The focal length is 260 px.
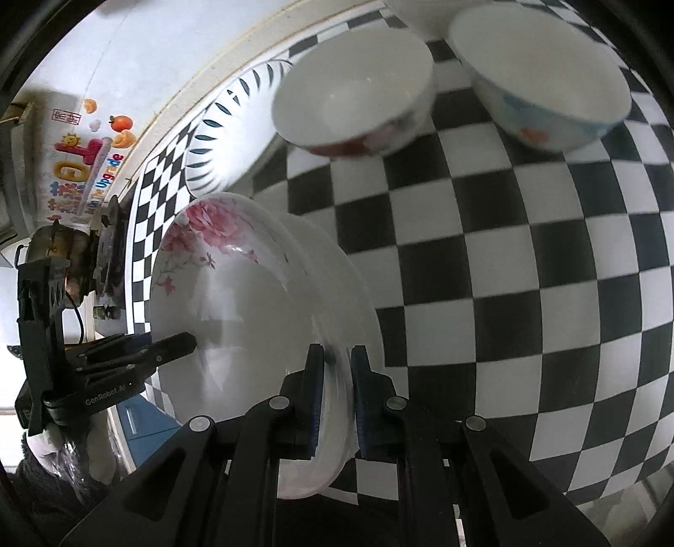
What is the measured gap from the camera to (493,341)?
127mm

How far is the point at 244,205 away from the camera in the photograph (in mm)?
128

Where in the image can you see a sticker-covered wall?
(84, 160)

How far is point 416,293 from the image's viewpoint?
5.99 inches

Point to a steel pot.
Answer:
[55,248]

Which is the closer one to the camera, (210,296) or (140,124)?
(210,296)

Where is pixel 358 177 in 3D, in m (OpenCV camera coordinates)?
(0.016, -0.077, 0.174)

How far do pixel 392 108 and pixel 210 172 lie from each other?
0.718 ft

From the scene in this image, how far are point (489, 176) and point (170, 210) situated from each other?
0.40m

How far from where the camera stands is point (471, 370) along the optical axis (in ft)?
0.43

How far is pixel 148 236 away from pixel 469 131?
0.48 meters

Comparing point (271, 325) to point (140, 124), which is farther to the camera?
point (140, 124)

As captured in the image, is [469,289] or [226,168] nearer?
[469,289]

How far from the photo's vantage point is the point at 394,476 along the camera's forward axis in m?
0.15

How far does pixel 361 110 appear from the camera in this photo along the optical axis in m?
0.15

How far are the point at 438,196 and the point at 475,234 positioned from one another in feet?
0.11

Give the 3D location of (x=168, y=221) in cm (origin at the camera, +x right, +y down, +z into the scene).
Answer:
(-24.9, -9.6, 32.1)

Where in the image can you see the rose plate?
(236, 320)

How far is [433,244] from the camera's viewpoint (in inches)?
5.82

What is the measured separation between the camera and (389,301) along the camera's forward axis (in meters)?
0.16
